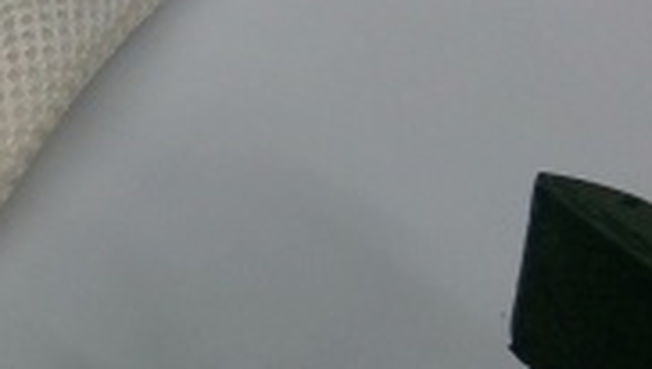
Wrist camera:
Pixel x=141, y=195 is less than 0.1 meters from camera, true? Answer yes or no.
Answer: no
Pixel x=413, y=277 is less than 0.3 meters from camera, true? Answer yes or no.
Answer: yes
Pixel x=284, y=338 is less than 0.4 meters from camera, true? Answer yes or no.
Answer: yes
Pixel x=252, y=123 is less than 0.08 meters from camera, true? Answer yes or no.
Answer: no
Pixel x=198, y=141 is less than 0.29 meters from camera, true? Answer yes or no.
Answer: yes
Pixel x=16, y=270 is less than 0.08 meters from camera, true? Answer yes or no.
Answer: no
